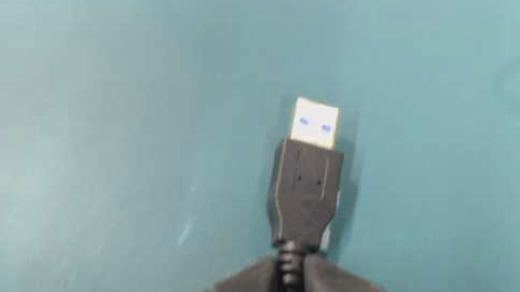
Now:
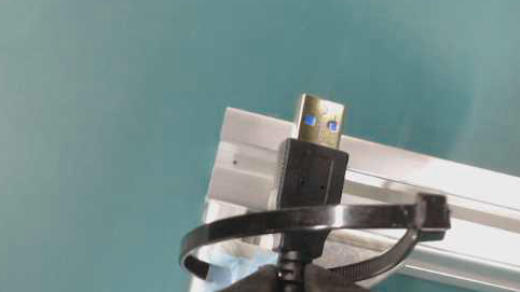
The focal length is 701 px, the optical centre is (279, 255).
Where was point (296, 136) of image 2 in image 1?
moved
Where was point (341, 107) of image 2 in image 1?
moved
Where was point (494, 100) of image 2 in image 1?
out of view
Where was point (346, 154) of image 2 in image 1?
moved
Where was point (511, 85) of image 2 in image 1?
out of view
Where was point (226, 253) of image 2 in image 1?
out of view
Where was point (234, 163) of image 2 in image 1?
out of view
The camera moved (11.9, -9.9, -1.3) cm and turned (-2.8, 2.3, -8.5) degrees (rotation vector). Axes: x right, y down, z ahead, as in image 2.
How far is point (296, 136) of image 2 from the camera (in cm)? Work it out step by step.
In image 1: it moved, so can't triangulate
Depth by eye ≈ 14.8 cm
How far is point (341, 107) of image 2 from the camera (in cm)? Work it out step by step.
In image 1: it moved, so can't triangulate
Depth by eye ≈ 15.3 cm
